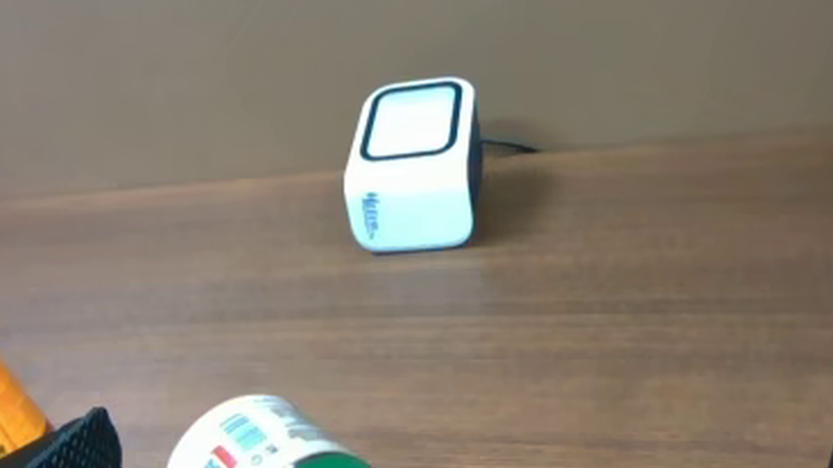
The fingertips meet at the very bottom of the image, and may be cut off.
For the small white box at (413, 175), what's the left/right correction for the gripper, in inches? Left by 1.7in
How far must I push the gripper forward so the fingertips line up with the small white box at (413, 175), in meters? About 0.386m
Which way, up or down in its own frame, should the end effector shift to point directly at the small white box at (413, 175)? Down
